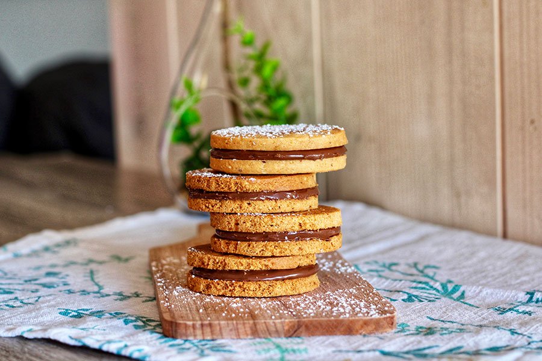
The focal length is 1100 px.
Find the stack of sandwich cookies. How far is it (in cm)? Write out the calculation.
Position in the image: (265, 210)
Opposite edges: (234, 295), (298, 124)
Size in the image = √((298 − 234)² + (295 − 124)²) = 183 px
Real size ≈ 8.1 cm
Depth = focal length × real size / size in the image = 1100 × 8.1 / 183 = 48.7 cm
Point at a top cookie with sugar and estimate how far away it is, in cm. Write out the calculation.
Position in the image: (279, 137)
Opposite edges: (211, 138), (345, 136)
Size in the image = √((345 − 211)² + (138 − 136)²) = 134 px
Real size ≈ 6.1 cm
Depth = focal length × real size / size in the image = 1100 × 6.1 / 134 = 50.1 cm
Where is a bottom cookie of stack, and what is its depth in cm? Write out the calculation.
Position in the image: (249, 274)
Opposite edges: (189, 271), (317, 277)
Size in the image = √((317 − 189)² + (277 − 271)²) = 128 px
Real size ≈ 5.7 cm
Depth = focal length × real size / size in the image = 1100 × 5.7 / 128 = 49.0 cm
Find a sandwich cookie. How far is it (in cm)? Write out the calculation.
Position in the image: (278, 149)
Opposite edges: (211, 150), (345, 148)
Size in the image = √((345 − 211)² + (150 − 148)²) = 134 px
Real size ≈ 6.0 cm
Depth = focal length × real size / size in the image = 1100 × 6.0 / 134 = 49.3 cm
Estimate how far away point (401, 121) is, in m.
0.662
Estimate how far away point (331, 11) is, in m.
0.706
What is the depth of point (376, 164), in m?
0.692
